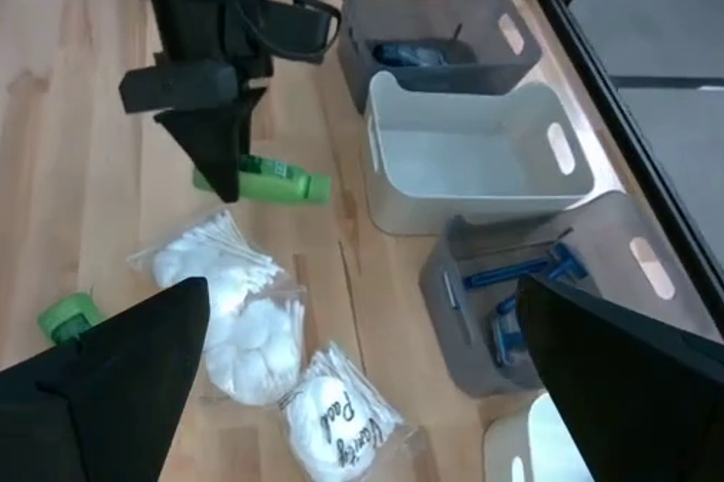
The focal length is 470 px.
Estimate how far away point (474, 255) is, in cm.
44.1
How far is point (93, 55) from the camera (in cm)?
49.0
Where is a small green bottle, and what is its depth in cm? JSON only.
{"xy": [276, 182], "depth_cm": 33.3}
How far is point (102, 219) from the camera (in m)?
0.403
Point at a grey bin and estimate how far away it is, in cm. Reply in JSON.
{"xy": [461, 159], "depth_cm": 50.0}
